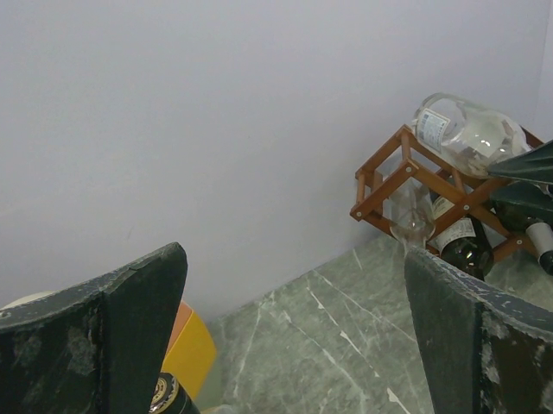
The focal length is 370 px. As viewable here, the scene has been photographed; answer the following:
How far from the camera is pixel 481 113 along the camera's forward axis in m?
0.455

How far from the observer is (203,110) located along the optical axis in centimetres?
53.7

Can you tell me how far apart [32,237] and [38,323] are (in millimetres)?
525

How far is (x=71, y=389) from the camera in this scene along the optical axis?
82 millimetres

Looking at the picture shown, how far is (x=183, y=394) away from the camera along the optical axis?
253mm

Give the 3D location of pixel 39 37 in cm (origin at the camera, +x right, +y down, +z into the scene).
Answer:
(-26.5, -19.0, 44.0)

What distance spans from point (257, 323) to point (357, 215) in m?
0.254

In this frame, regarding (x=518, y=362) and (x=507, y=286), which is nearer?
(x=518, y=362)

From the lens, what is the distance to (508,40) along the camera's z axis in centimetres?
68.7

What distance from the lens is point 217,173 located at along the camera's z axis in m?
0.580

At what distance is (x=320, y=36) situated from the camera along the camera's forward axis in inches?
21.78

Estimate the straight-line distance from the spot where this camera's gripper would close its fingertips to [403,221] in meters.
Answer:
0.415

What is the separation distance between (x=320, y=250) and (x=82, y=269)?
1.293 ft

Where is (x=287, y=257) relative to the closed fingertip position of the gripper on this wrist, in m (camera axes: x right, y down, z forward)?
(0.014, 0.074, 0.539)

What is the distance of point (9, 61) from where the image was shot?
0.439m

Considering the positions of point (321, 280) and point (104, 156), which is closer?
point (104, 156)

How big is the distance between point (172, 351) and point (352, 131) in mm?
440

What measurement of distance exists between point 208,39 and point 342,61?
209 mm

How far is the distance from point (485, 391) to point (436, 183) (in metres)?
0.475

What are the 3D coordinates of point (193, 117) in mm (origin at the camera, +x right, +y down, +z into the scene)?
(-114, -125, 535)

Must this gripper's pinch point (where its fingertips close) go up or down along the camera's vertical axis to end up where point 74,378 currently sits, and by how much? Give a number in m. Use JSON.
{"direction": "down", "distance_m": 0.018}

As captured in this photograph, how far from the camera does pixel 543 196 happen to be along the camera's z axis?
37.3 cm

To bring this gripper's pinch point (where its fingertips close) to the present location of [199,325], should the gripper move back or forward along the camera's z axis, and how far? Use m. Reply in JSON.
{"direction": "forward", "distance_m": 0.306}

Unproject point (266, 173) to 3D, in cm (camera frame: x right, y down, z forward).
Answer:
(-1.5, -5.4, 61.0)

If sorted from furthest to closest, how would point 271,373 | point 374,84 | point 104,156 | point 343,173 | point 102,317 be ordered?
point 343,173 > point 374,84 > point 271,373 > point 104,156 > point 102,317

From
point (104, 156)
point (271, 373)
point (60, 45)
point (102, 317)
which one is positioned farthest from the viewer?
point (271, 373)

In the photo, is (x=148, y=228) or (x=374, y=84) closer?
(x=148, y=228)
